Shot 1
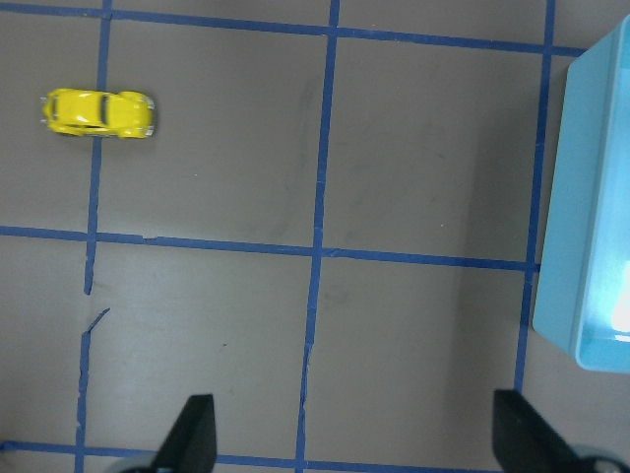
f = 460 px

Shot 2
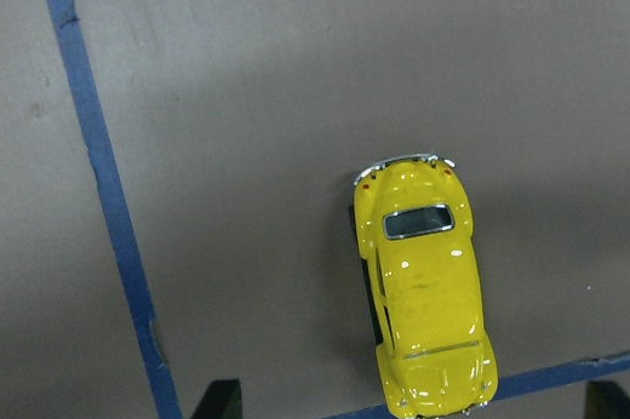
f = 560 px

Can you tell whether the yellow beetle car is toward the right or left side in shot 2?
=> right
